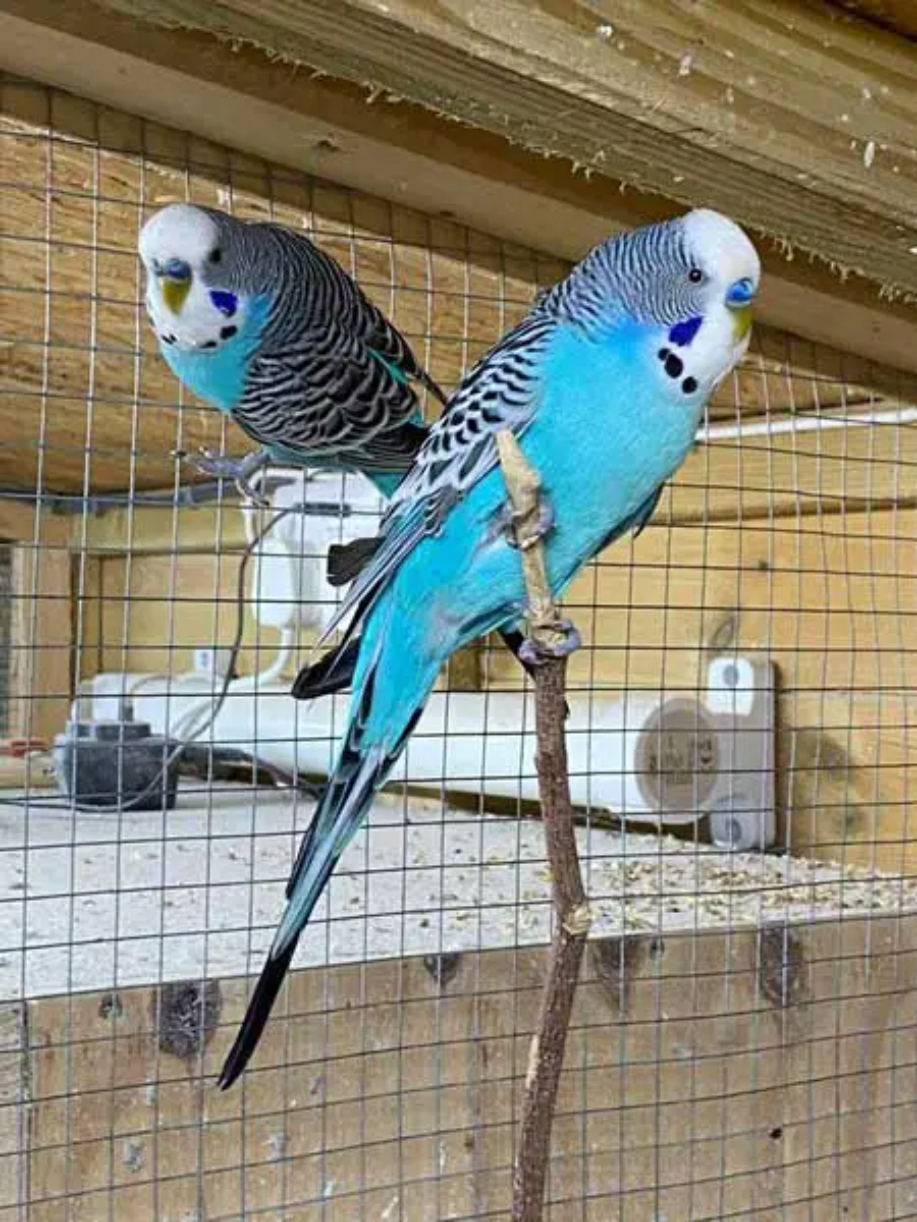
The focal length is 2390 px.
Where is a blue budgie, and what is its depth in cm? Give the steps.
Pixel: (453, 510)
Endpoints: (221, 1084), (710, 216)
Apparent span = sqrt((710 - 221)^2 + (1084 - 216)^2) = 996 px
Physical span ≈ 19.5 cm
Depth = focal length * physical span / apparent span = 2390 * 19.5 / 996 = 46.8 cm
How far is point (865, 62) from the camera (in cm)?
47.0
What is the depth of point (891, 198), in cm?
48.5
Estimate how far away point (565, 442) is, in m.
0.47
